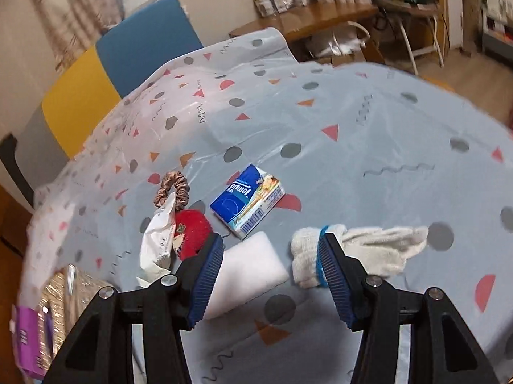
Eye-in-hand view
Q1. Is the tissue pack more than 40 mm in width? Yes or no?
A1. yes

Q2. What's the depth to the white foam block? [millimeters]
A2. 194

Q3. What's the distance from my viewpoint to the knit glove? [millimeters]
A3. 151

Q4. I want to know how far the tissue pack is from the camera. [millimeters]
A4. 236

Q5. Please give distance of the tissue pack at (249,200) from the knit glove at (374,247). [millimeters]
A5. 135

